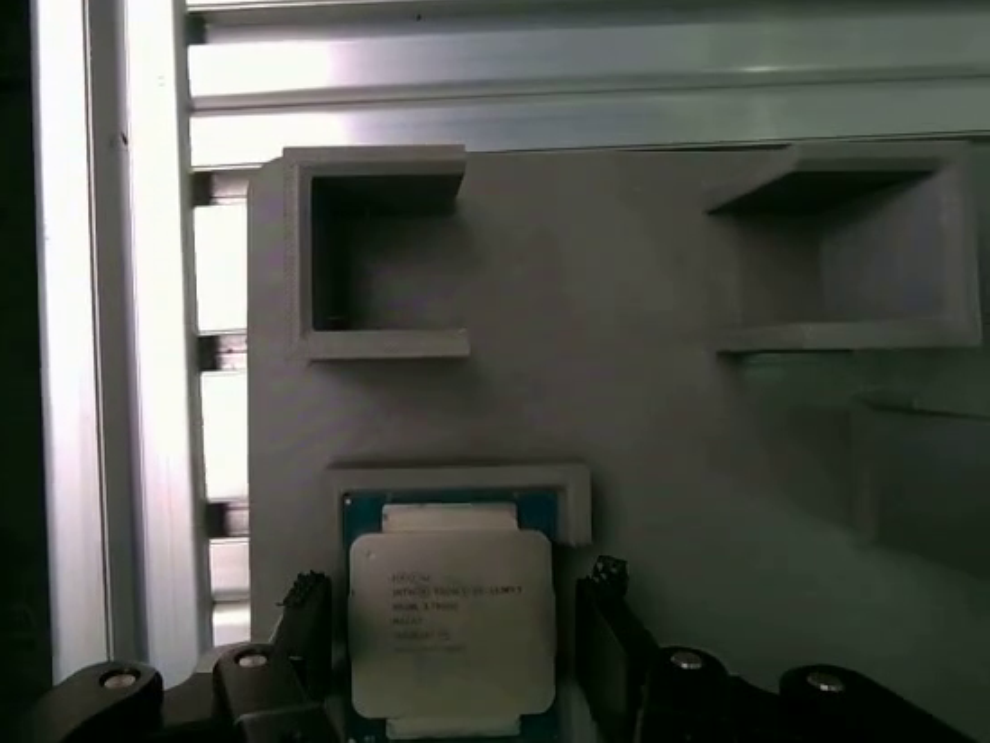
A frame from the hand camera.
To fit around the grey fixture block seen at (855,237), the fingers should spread 47 mm.
